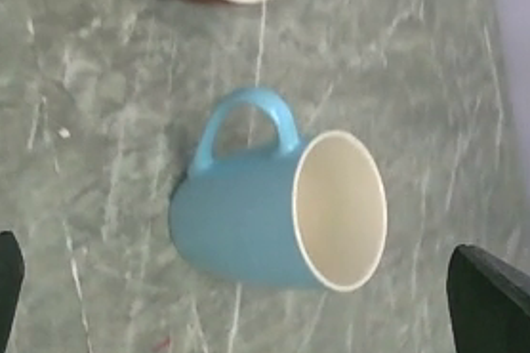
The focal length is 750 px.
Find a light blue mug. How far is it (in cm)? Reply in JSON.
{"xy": [286, 212], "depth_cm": 35.9}
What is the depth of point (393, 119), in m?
0.635
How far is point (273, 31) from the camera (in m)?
0.521
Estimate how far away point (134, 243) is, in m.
0.412
